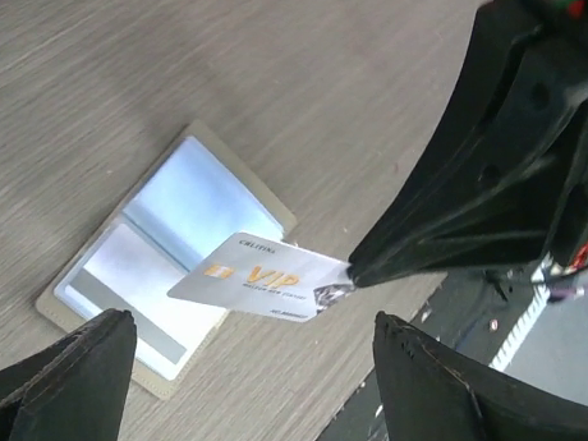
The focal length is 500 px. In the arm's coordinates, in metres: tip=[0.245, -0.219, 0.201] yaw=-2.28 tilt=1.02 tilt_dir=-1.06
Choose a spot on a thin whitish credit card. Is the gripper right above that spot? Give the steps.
Thin whitish credit card: at (255, 274)
Where the gripper would land: (112, 301)
Error right in the image ≈ 0.030 m
Error up in the image ≈ 0.014 m
Image right, in the arm's axes = (cos(yaw), sin(yaw)) = (cos(-2.28), sin(-2.28)) = (-0.651, -0.759)
Image up, in the arm's axes = (-sin(yaw), cos(yaw)) = (0.759, -0.651)
Move = error right × image right + error up × image up = 0.030 × (-0.651, -0.759) + 0.014 × (0.759, -0.651) = (-0.009, -0.032) m
Target = tip + move = (0.245, -0.219) + (-0.009, -0.032) = (0.236, -0.251) m
Length of the move = √((-0.009)² + (-0.032)²) = 0.033 m
Lined up (within 0.02 m)? 0.033 ≥ 0.02, so no
